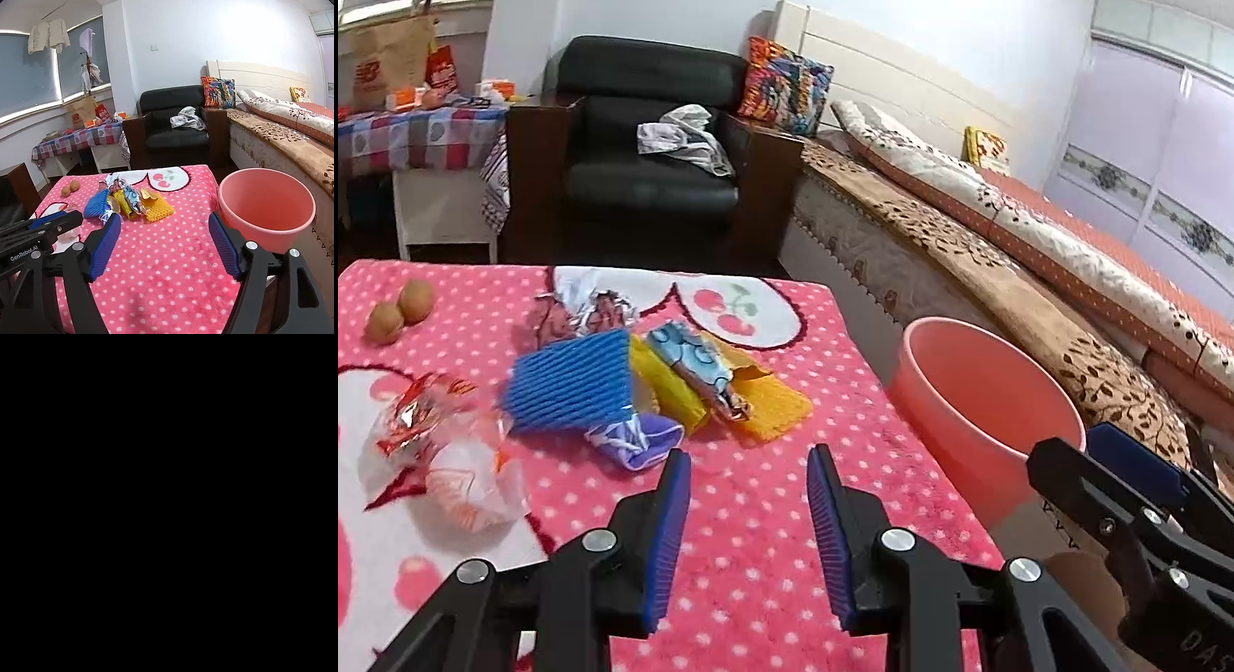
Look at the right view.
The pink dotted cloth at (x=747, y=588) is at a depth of 200 mm.
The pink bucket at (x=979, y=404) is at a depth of 475 mm.
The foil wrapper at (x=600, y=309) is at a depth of 313 mm.
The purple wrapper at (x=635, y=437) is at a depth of 246 mm.
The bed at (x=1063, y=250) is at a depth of 743 mm.
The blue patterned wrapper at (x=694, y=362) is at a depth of 289 mm.
